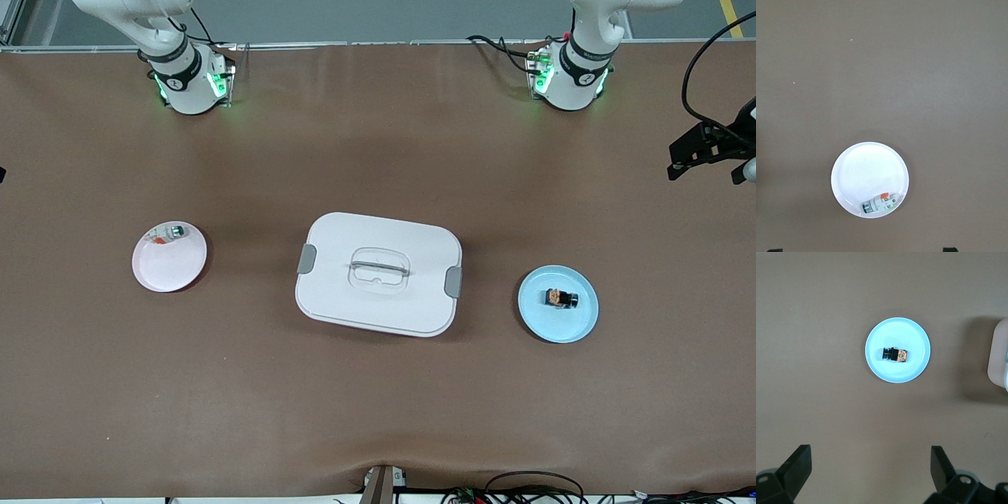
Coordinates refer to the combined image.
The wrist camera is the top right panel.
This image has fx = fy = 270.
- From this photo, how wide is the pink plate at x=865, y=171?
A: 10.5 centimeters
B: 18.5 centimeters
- B
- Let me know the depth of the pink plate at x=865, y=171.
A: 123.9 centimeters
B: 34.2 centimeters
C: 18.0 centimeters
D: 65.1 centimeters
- D
